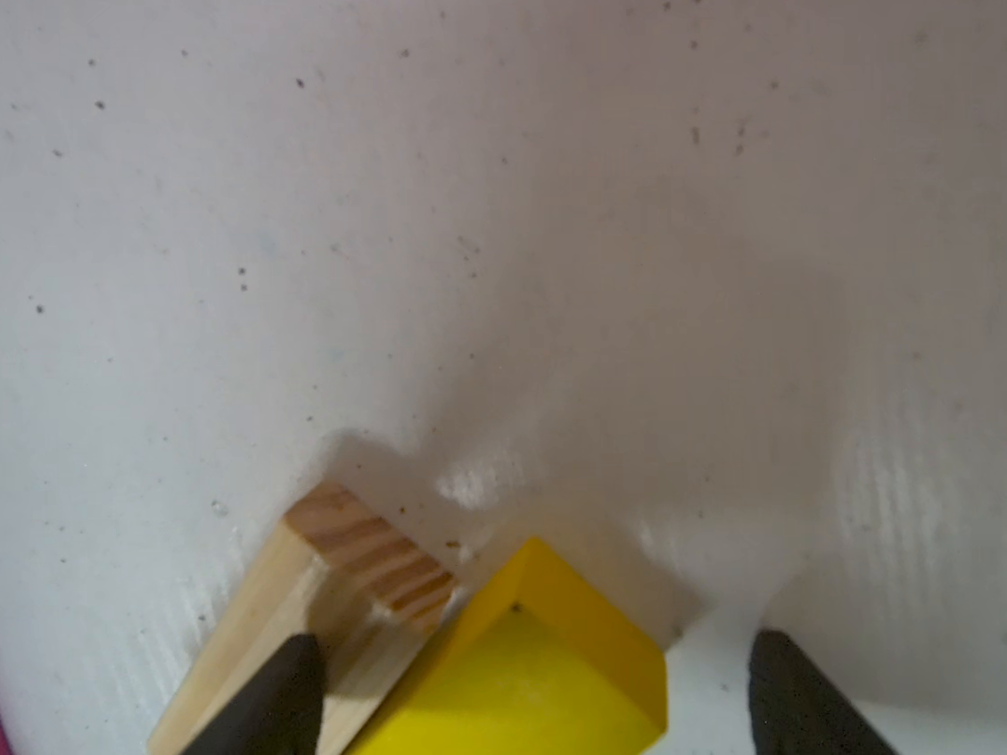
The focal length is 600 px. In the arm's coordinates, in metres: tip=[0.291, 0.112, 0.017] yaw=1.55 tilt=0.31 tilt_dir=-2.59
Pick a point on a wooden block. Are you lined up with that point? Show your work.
Wooden block: pixel (524, 707)
Where the gripper would land: (528, 675)
Error right in the picture ≈ 0.000 m
Error up in the picture ≈ -0.003 m
Picture right, in the arm's axes = (cos(yaw), sin(yaw)) = (cos(1.55), sin(1.55)) = (0.021, 1.000)
Picture up, in the arm's axes = (-sin(yaw), cos(yaw)) = (-1.000, 0.021)
Move = error right × picture right + error up × picture up = 0.000 × (0.021, 1.000) + (-0.003) × (-1.000, 0.021) = (0.003, 0.000) m
Target = tip + move = (0.291, 0.112) + (0.003, 0.000) = (0.294, 0.112) m
Distance to move = √(0.003² + 0.000²) = 0.003 m
Lined up (within 0.02 m)? 0.003 < 0.02, so yes
